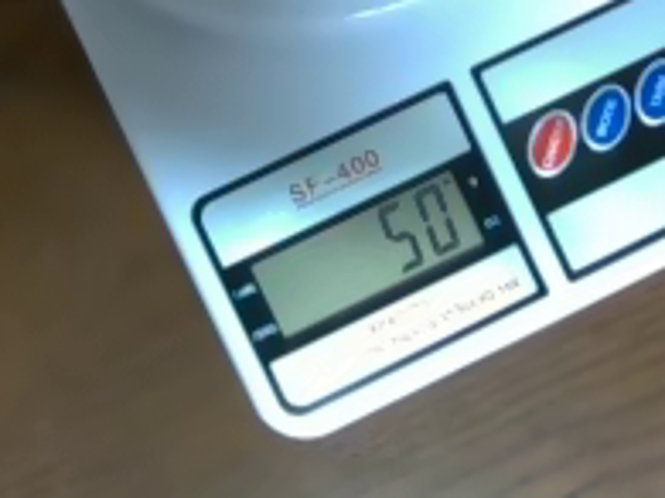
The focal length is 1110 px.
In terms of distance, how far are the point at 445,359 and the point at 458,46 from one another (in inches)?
2.89

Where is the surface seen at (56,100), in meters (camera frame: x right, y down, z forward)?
(-0.070, -0.038, 0.277)

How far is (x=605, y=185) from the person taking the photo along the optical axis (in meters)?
0.26

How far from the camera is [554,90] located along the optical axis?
261 millimetres

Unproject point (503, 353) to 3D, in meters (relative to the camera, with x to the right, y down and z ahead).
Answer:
(0.042, 0.025, 0.276)

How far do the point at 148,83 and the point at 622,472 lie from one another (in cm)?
14.7

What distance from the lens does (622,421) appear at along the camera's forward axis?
0.903 ft

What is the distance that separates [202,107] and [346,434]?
0.284ft

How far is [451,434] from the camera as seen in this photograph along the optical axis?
274mm

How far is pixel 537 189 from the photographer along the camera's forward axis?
261 mm

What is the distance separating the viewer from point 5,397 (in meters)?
0.27

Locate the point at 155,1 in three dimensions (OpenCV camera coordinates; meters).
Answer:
(-0.040, -0.056, 0.246)

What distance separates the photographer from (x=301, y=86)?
256 millimetres

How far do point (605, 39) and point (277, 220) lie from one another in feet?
0.29

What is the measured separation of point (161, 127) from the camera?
0.25 m

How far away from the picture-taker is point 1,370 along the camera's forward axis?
0.27 meters
